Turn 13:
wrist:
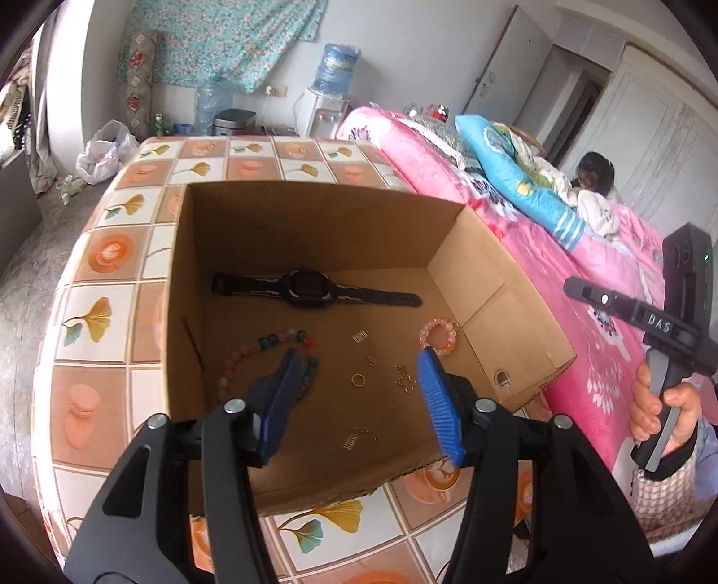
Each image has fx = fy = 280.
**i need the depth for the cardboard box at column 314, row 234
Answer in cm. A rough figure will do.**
About 28 centimetres.

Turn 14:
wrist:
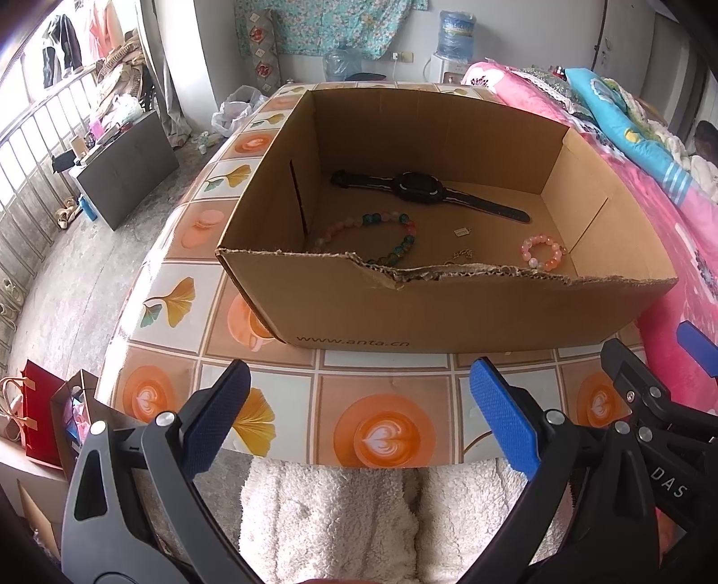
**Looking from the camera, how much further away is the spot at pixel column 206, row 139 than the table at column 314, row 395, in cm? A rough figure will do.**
About 114 centimetres.

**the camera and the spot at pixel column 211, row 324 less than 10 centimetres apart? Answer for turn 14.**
No.

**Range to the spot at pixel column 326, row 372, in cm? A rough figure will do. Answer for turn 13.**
About 24 centimetres.

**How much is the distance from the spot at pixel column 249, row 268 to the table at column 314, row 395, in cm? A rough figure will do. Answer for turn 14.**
About 11 centimetres.

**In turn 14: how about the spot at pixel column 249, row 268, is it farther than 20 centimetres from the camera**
No.

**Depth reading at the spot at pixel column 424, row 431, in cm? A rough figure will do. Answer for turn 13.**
About 23 centimetres.

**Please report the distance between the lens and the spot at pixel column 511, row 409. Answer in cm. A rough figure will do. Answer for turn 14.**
About 7 centimetres.

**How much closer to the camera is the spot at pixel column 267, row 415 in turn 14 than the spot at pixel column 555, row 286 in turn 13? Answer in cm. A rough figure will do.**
25 centimetres.

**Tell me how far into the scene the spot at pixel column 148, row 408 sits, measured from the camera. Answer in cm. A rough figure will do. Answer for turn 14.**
About 17 centimetres.

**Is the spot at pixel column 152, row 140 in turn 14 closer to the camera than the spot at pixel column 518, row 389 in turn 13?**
No.

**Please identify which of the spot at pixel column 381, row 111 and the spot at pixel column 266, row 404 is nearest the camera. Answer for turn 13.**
The spot at pixel column 266, row 404.

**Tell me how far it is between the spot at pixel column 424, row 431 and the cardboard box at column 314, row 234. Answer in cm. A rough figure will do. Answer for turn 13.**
About 22 centimetres.

